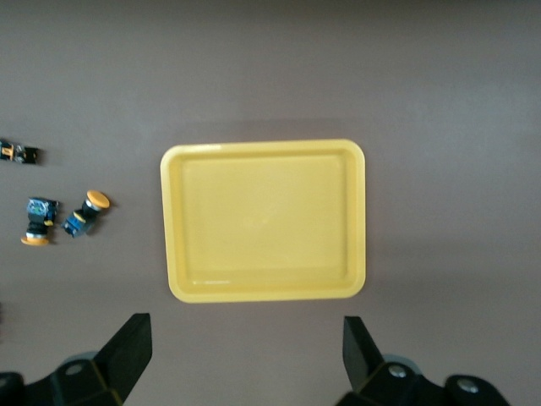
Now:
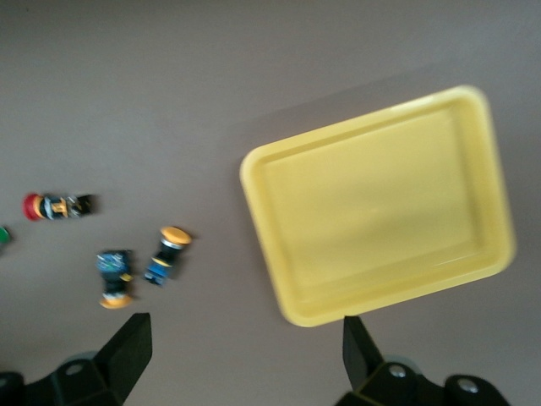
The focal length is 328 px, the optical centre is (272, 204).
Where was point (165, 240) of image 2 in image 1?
[87, 200]
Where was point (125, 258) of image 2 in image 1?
[52, 207]
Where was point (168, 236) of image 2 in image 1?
[90, 198]
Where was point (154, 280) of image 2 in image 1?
[70, 231]
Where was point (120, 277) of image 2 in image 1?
[43, 222]
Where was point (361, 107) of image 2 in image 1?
[271, 137]
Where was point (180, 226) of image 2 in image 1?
[105, 192]
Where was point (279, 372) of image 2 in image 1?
[156, 337]
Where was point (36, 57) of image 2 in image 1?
[25, 28]
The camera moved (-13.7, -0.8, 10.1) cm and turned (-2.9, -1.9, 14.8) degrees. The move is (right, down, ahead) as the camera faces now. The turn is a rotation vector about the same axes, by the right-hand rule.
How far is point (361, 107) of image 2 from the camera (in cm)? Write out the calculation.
Same point in image 1: (271, 137)
Lens distortion: small
With the camera's turn undone = (271, 137) rotated by (2.9, 1.9, -14.8) degrees = (262, 121)
Shift in x = 262 - 361 = -99 px
Pixels from centre = 262 - 272 = -10 px
Depth = (focal length * move right - pixels from centre * move ahead) / shift = (328 * (-13.7) - (-10) * 10.1) / (-99) = (-4493.6 - (-101)) / (-99) = -4392.6 / (-99) = 44.4 cm
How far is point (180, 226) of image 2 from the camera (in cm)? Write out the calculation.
Same point in image 1: (105, 192)
Lens distortion: small
With the camera's turn undone = (105, 192) rotated by (2.9, 1.9, -14.8) degrees = (119, 217)
Shift in x = 119 - 180 = -61 px
Pixels from centre = 119 - 272 = -153 px
Depth = (focal length * move right - pixels from centre * move ahead) / shift = (328 * (-13.7) - (-153) * 10.1) / (-61) = (-4493.6 - (-1545.3)) / (-61) = -2948.3 / (-61) = 48.3 cm
